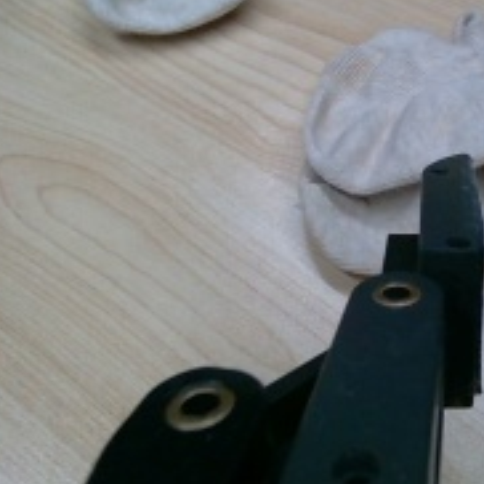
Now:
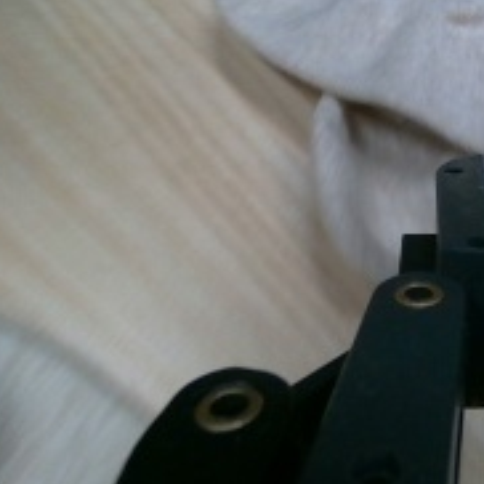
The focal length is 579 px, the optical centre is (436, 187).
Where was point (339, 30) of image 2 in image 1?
out of view
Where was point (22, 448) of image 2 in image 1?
out of view
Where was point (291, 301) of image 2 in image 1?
[73, 58]
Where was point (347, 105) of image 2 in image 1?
out of view
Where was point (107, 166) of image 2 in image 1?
out of view
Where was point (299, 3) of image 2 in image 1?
out of view
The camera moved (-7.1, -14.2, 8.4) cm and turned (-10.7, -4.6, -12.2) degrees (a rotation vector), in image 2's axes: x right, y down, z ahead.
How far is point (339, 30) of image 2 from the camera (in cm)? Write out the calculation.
Match in image 1: out of view, so can't triangulate
Depth ≈ 14.3 cm
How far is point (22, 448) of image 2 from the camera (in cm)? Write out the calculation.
Match in image 1: out of view, so can't triangulate
Depth ≈ 11.1 cm
